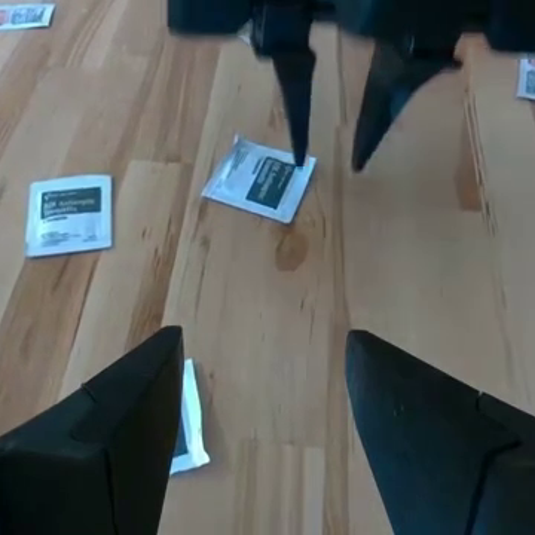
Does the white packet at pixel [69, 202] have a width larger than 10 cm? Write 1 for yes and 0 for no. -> 0
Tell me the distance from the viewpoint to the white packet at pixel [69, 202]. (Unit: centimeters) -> 30.1
